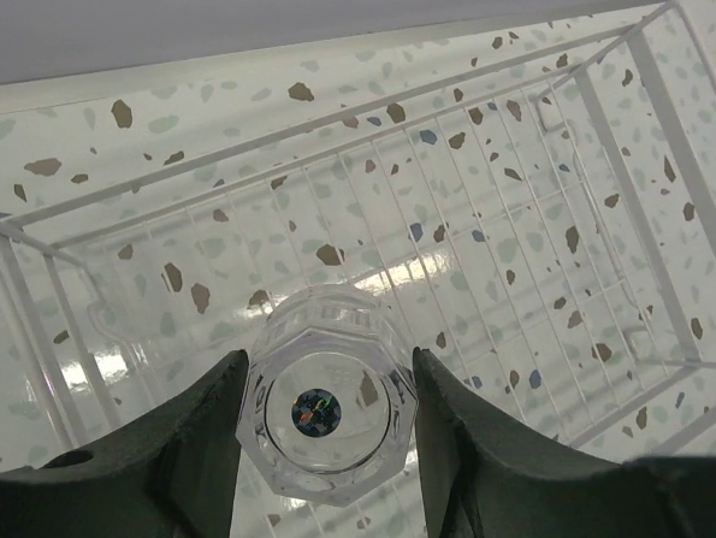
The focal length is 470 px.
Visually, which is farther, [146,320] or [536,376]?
[536,376]

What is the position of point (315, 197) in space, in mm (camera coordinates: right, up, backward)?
(-31, 53, -352)

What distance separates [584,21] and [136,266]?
45.2 cm

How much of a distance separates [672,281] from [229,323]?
401mm

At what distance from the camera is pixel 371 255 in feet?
1.18

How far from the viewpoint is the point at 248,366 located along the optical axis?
5.10 inches

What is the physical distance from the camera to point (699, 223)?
17.85 inches

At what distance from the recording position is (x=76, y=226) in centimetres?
30.9

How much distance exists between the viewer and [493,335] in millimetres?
379

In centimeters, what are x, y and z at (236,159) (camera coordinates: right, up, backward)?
(-8.8, 7.9, -34.3)

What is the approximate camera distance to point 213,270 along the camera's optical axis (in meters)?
0.33

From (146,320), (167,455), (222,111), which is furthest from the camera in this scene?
(222,111)

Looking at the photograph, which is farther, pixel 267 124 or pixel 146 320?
pixel 267 124

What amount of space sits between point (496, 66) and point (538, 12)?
3.28 inches

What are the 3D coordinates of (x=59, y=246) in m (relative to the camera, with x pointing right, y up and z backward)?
(-0.194, 0.015, -0.304)

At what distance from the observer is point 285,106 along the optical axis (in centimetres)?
35.7

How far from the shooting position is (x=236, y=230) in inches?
13.23

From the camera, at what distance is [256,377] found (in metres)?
0.12

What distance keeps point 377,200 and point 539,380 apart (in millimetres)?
200

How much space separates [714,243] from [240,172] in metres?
0.45

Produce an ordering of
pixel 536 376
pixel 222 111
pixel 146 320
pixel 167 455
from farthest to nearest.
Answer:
pixel 536 376, pixel 222 111, pixel 146 320, pixel 167 455

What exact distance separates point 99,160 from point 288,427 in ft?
0.90

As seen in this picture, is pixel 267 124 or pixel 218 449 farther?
pixel 267 124
